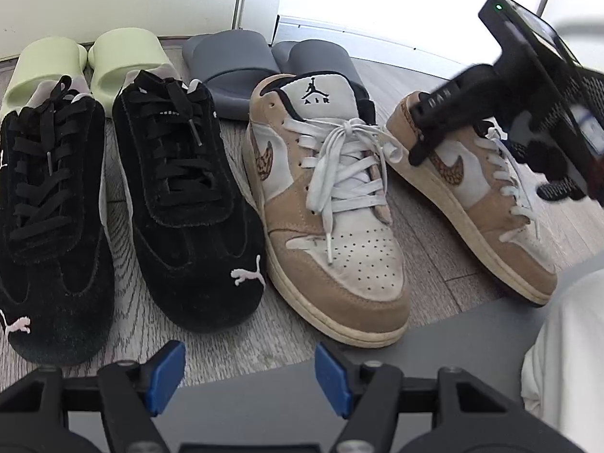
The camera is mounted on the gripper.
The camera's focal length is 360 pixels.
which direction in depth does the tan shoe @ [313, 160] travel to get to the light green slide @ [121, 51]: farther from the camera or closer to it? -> farther
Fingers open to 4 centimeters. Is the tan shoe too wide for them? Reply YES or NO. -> YES
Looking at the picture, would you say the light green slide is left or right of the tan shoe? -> left
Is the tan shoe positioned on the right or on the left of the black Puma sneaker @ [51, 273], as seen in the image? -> right
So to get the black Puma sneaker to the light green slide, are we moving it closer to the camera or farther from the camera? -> farther
